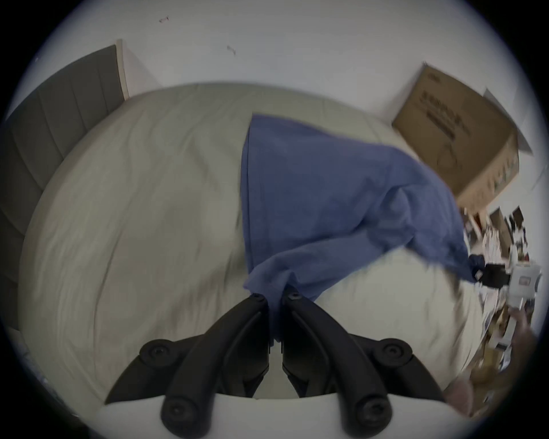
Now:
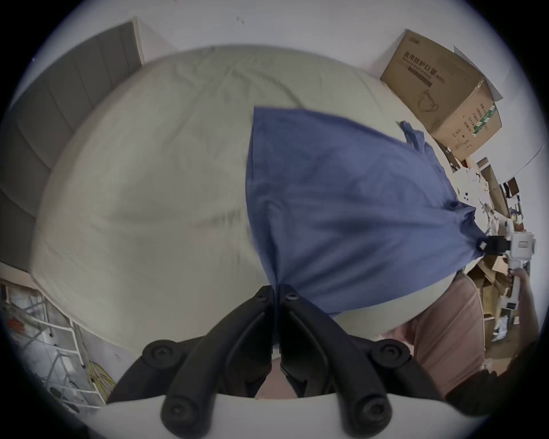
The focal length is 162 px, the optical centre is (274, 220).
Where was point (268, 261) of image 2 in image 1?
moved
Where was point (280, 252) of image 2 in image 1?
moved
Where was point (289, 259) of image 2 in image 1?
moved
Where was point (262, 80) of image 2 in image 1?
[226, 161]
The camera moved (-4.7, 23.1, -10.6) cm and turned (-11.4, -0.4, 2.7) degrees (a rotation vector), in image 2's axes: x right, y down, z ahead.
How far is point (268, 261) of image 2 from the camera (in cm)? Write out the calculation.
In image 1: it moved, so can't triangulate
Depth by eye ≈ 17.6 cm
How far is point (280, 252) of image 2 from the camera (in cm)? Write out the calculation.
In image 1: it moved, so can't triangulate
Depth by eye ≈ 18.1 cm
